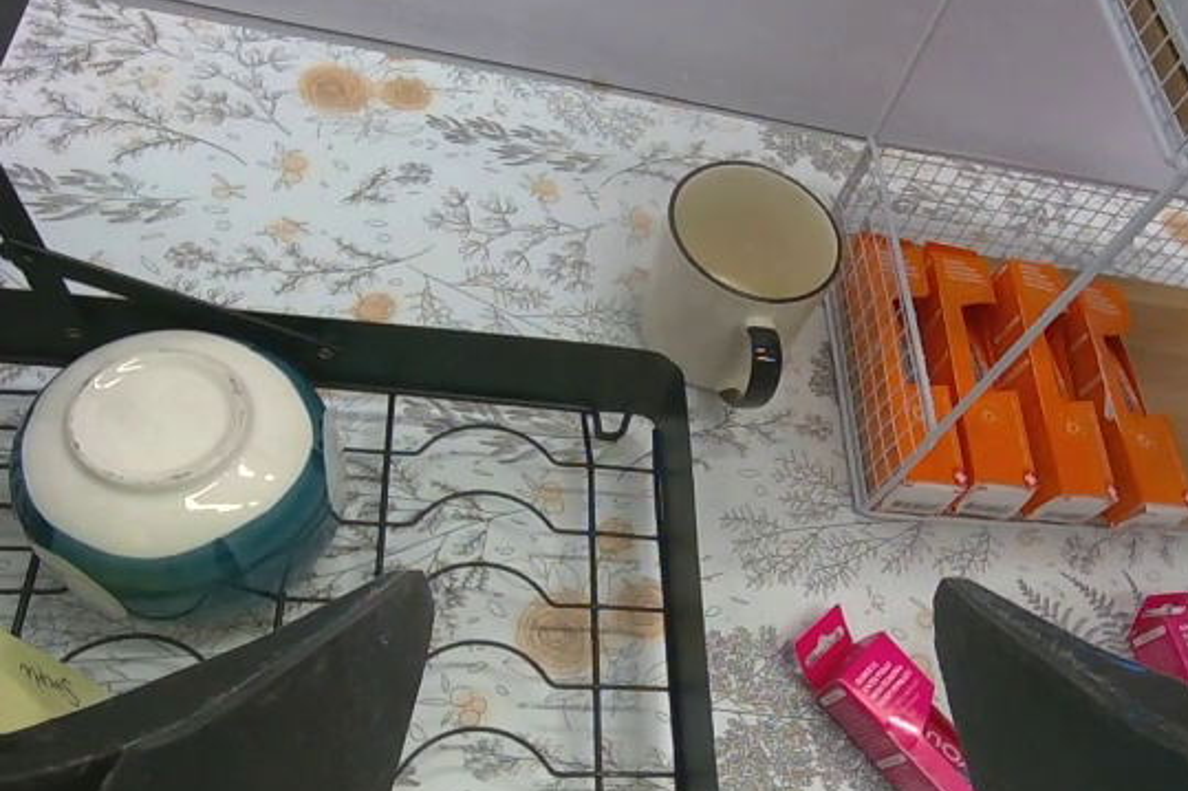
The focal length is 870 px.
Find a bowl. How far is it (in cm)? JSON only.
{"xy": [179, 457], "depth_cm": 29.4}
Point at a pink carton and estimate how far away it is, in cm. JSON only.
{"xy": [1186, 644], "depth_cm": 43.8}
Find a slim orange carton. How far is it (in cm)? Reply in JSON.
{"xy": [957, 313], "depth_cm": 48.6}
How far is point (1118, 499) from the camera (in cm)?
47.0
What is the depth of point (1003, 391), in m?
0.464
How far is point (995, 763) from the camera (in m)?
0.122
